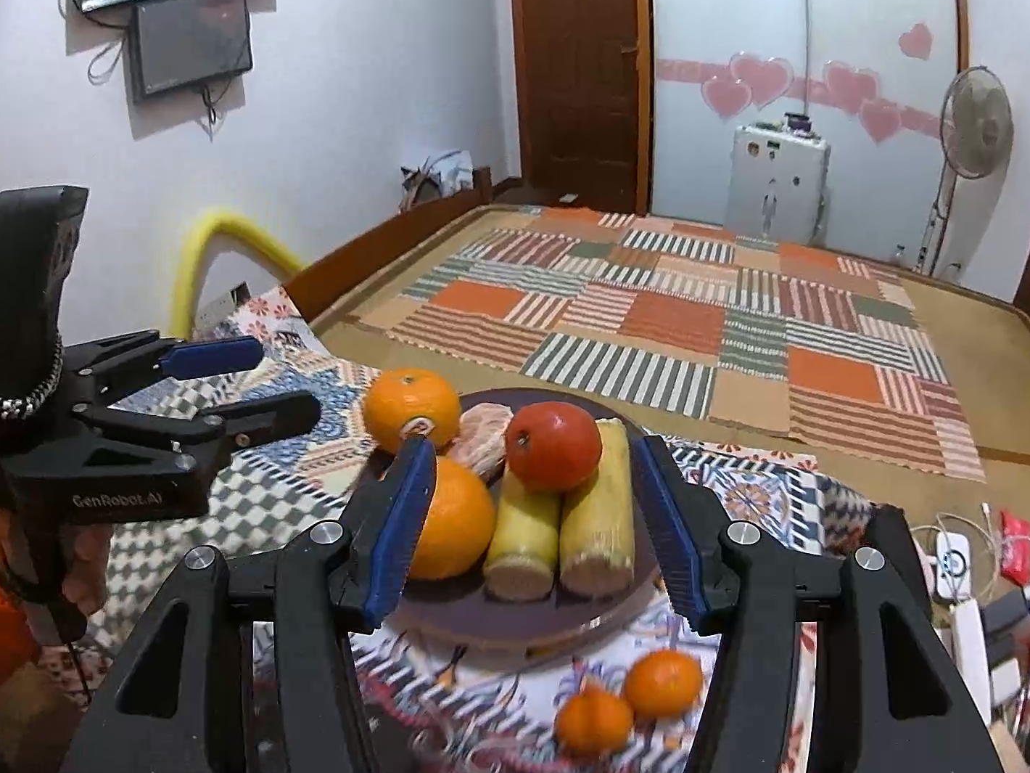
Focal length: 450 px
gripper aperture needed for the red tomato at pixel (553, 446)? About 48 mm
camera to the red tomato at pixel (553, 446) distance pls About 210 mm
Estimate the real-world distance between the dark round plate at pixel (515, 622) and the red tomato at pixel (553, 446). About 92 mm
